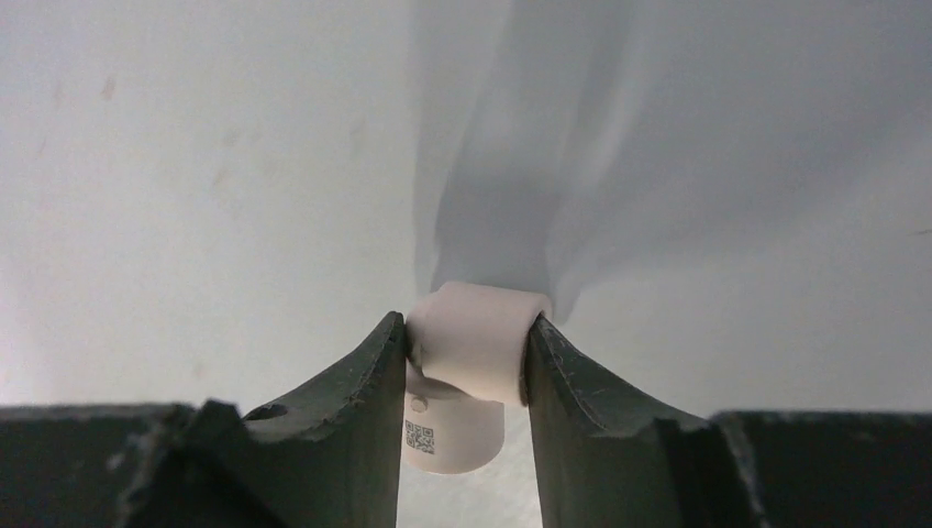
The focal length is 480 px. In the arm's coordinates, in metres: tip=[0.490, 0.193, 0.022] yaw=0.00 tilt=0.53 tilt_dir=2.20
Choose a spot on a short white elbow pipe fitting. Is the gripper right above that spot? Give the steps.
Short white elbow pipe fitting: at (470, 321)
Going straight down, the gripper lands at: (467, 321)
Error right in the image ≈ 0.007 m
Error up in the image ≈ 0.010 m
Image right, in the arm's axes = (cos(yaw), sin(yaw)) = (cos(0.00), sin(0.00)) = (1.000, 0.000)
Image up, in the arm's axes = (-sin(yaw), cos(yaw)) = (0.000, 1.000)
Move = error right * image right + error up * image up = 0.007 * (1.000, 0.000) + 0.010 * (0.000, 1.000) = (0.007, 0.010) m
New position = tip + move = (0.490, 0.193) + (0.007, 0.010) = (0.497, 0.203) m
Length of the move = sqrt(0.007^2 + 0.010^2) = 0.012 m
Lined up (within 0.02 m)? 0.012 < 0.02, so yes
